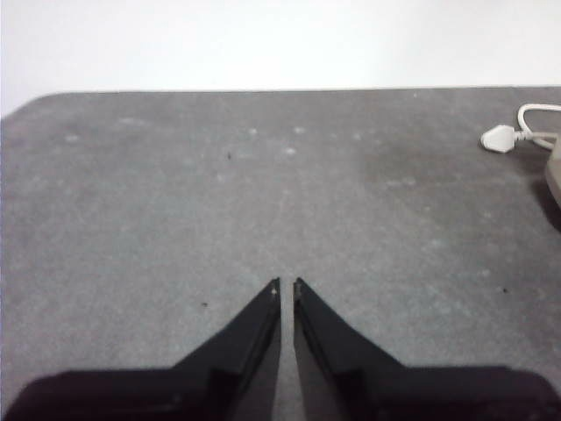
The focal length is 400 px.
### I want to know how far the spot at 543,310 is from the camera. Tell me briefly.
Somewhere near 27.4cm.

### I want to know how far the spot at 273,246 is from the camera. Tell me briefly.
Somewhere near 32.8cm.

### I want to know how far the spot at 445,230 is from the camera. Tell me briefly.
Somewhere near 35.0cm.

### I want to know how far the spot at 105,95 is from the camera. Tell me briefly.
Somewhere near 66.2cm.

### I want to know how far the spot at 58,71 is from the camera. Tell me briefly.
Somewhere near 65.7cm.

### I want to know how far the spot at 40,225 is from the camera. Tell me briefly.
Somewhere near 35.0cm.

